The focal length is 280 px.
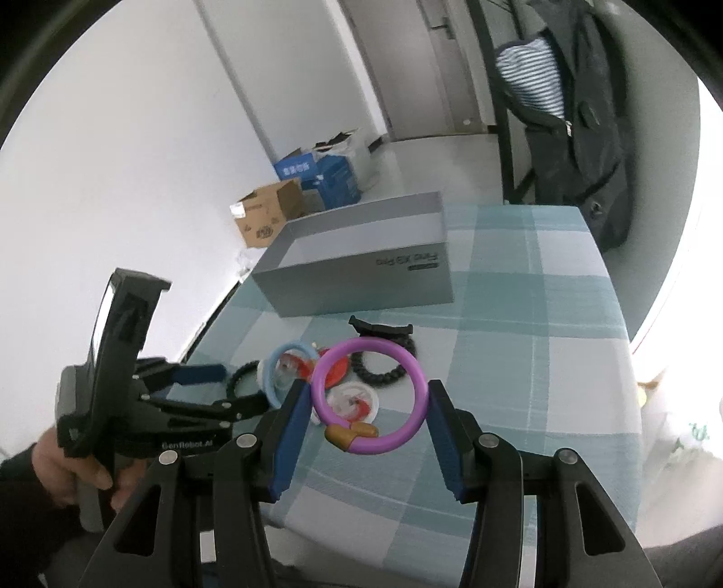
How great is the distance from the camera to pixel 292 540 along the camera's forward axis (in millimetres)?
132

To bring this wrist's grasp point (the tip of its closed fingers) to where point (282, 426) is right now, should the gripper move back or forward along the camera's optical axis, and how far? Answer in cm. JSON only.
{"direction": "back", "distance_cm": 4.9}

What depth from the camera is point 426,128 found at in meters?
2.003

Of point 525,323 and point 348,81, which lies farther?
point 348,81

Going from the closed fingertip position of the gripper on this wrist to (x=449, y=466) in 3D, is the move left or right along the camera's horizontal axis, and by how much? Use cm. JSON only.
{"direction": "right", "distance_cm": 2.3}

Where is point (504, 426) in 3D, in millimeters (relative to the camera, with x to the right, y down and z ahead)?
(85, 70, 149)

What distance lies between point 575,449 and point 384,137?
2666 mm

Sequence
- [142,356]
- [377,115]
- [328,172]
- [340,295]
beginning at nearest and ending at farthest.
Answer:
[340,295]
[142,356]
[328,172]
[377,115]

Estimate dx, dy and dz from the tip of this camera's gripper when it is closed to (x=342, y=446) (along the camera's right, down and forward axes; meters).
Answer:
(-0.012, 0.016, -0.027)

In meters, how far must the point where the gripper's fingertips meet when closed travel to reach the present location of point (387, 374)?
0.071

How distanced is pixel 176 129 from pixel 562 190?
124.7 cm

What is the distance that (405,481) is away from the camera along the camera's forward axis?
146 millimetres

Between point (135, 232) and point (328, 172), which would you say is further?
point (328, 172)

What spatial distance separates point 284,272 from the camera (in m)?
0.238

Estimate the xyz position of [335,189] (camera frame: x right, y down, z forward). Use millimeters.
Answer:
(-162, -605, 1261)

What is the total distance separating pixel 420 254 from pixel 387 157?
2.049 metres

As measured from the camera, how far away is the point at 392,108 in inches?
77.18

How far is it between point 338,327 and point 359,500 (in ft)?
0.501

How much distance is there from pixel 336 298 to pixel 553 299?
0.629ft

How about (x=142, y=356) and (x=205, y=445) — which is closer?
(x=205, y=445)

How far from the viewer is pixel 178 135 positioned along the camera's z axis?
0.734 m

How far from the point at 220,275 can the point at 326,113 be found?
4.311 ft

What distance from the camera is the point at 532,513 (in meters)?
0.106

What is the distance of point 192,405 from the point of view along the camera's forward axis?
157 mm

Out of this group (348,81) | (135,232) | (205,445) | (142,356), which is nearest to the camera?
(205,445)

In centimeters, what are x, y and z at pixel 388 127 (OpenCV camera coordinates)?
(17.4, -167.8, 211.1)

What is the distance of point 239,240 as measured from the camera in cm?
110.4
